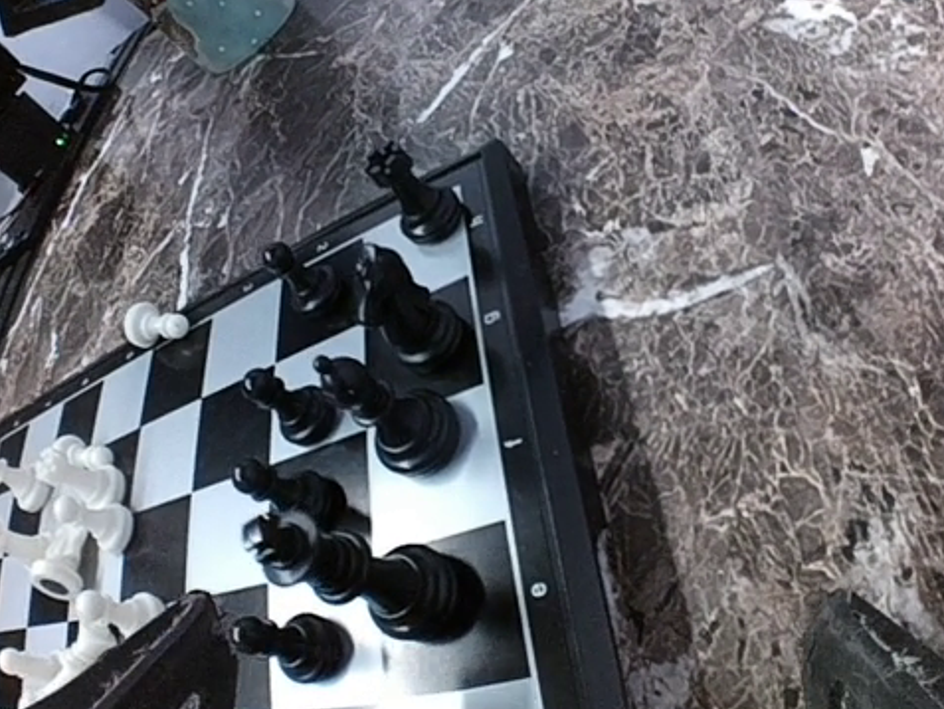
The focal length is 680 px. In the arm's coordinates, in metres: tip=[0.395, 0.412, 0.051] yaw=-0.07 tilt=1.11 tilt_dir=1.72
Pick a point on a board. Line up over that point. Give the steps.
Board: at (531, 682)
Going straight down, the gripper lands at: (565, 652)
Offset right in the image ≈ -0.007 m
Offset up in the image ≈ -0.005 m
Image right, in the arm's axes = (cos(yaw), sin(yaw)) = (cos(-0.07), sin(-0.07)) = (0.998, -0.070)
Image up, in the arm's axes = (-sin(yaw), cos(yaw)) = (0.070, 0.998)
Move = offset right × image right + offset up × image up = -0.007 × (0.998, -0.070) + (-0.005) × (0.070, 0.998) = (-0.007, -0.005) m
Target = tip + move = (0.395, 0.412) + (-0.007, -0.005) = (0.388, 0.407) m
Distance to move = √((-0.007)² + (-0.005)²) = 0.009 m
Already lined up (within 0.02 m)? 0.009 < 0.02, so yes
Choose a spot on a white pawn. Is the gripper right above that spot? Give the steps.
White pawn: at (145, 325)
Going straight down, the gripper lands at: (565, 652)
Offset right in the image ≈ -0.146 m
Offset up in the image ≈ 0.103 m
Image right, in the arm's axes = (cos(yaw), sin(yaw)) = (cos(-0.07), sin(-0.07)) = (0.998, -0.070)
Image up, in the arm's axes = (-sin(yaw), cos(yaw)) = (0.070, 0.998)
Move = offset right × image right + offset up × image up = -0.146 × (0.998, -0.070) + 0.103 × (0.070, 0.998) = (-0.138, 0.113) m
Target = tip + move = (0.395, 0.412) + (-0.138, 0.113) = (0.257, 0.525) m
Distance to move = √((-0.138)² + 0.113²) = 0.178 m
Lined up (within 0.02 m)? 0.178 ≥ 0.02, so no
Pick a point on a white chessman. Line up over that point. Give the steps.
White chessman: at (30, 492)
Going straight down, the gripper lands at: (565, 652)
Offset right in the image ≈ -0.209 m
Offset up in the image ≈ 0.048 m
Image right, in the arm's axes = (cos(yaw), sin(yaw)) = (cos(-0.07), sin(-0.07)) = (0.998, -0.070)
Image up, in the arm's axes = (-sin(yaw), cos(yaw)) = (0.070, 0.998)
Move = offset right × image right + offset up × image up = -0.209 × (0.998, -0.070) + 0.048 × (0.070, 0.998) = (-0.205, 0.063) m
Target = tip + move = (0.395, 0.412) + (-0.205, 0.063) = (0.190, 0.475) m
Distance to move = √((-0.205)² + 0.063²) = 0.214 m
Already lined up (within 0.02 m)? 0.214 ≥ 0.02, so no
